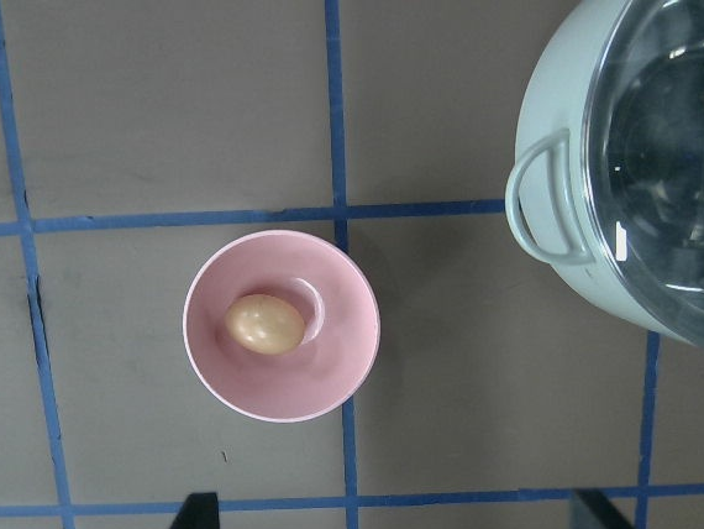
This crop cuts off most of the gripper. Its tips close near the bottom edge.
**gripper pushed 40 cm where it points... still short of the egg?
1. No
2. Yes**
1

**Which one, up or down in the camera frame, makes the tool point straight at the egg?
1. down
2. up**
2

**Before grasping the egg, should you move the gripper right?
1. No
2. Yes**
1

